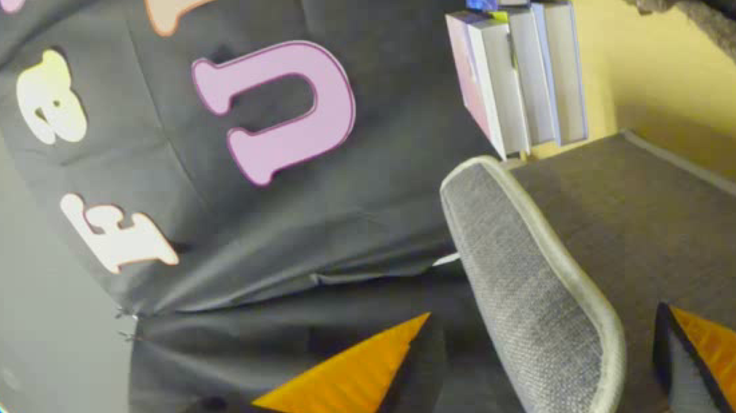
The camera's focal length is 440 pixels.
1. camera to pixel (x=665, y=251) distance pls
About 6.8 inches.
2. which of pixel (x=379, y=312) and pixel (x=398, y=12) does the camera see from farther away
Pixel (x=379, y=312), it's more distant.
3. Where along the depth axis is pixel (x=254, y=123), counting from the camera?
Maybe 35.3 inches.
4. Tell me the distance from the camera to pixel (x=173, y=138).
Somewhere near 35.9 inches.
5. What's the depth of pixel (x=329, y=213) in this frame?
40.7 inches or so.
6. What's the distance to pixel (x=177, y=138) from the camera position?
Its depth is about 35.9 inches.
